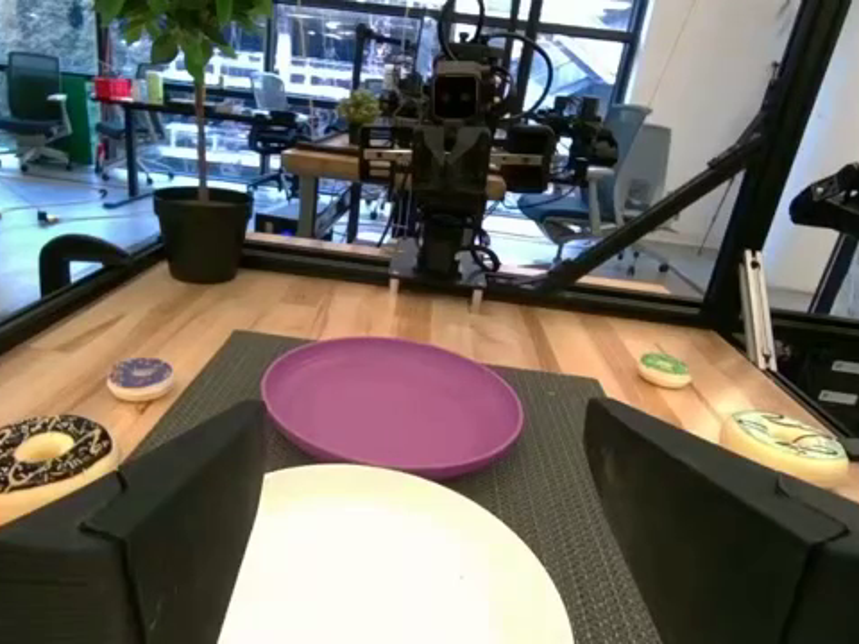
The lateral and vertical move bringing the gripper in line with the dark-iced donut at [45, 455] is 7.9 inches to the left and 4.9 inches down.
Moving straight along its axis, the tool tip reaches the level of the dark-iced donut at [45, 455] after 7.4 inches.
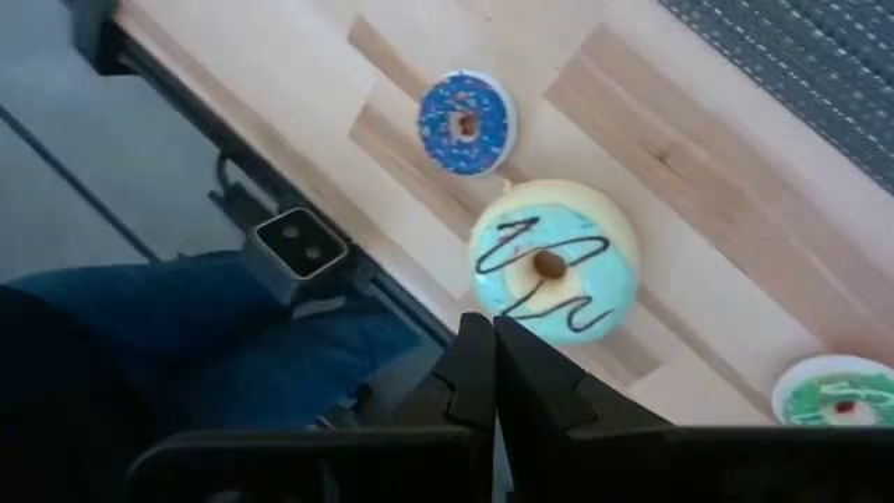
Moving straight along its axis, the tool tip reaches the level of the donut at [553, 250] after 3.8 inches.
